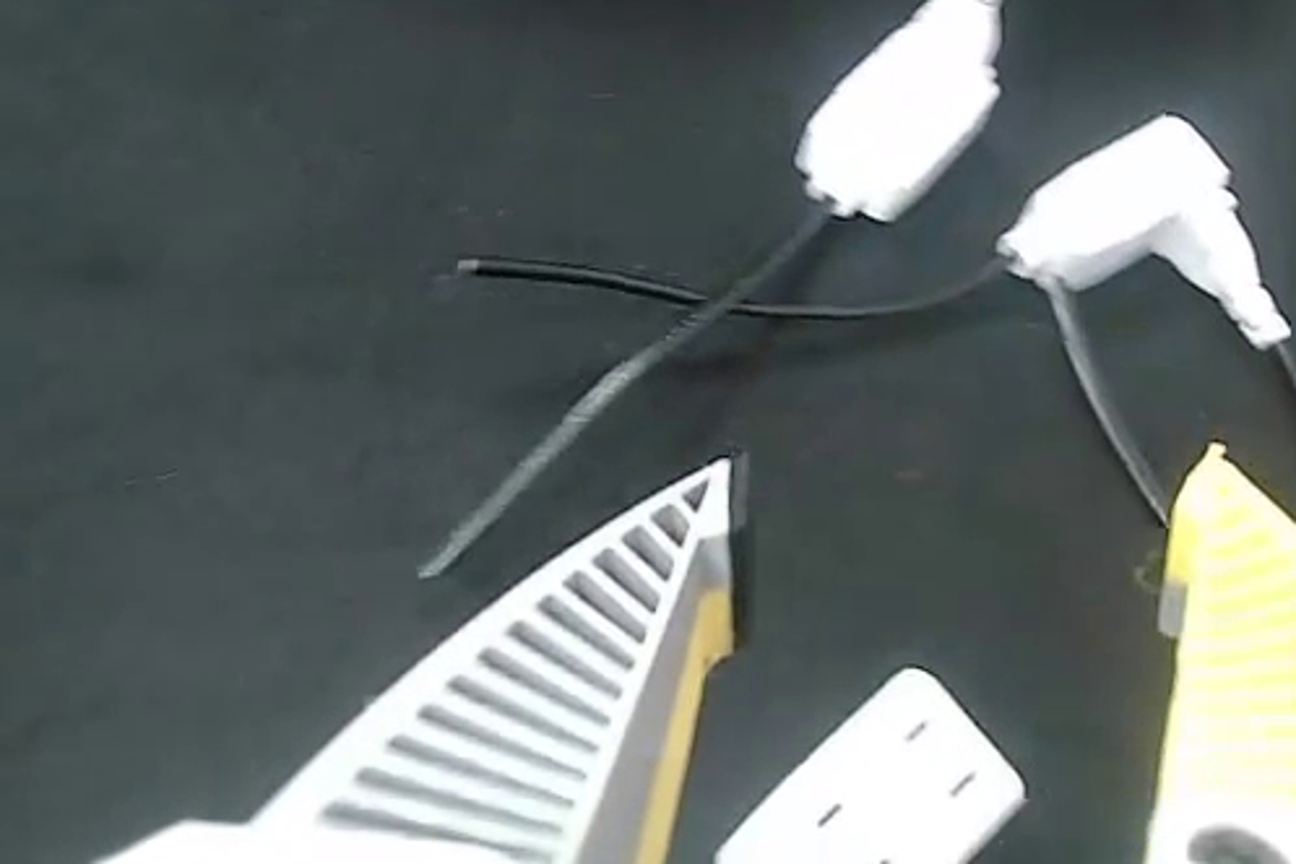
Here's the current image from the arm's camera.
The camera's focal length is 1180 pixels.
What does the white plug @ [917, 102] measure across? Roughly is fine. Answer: 3 cm.
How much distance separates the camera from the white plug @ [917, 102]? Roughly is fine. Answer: 29 cm.
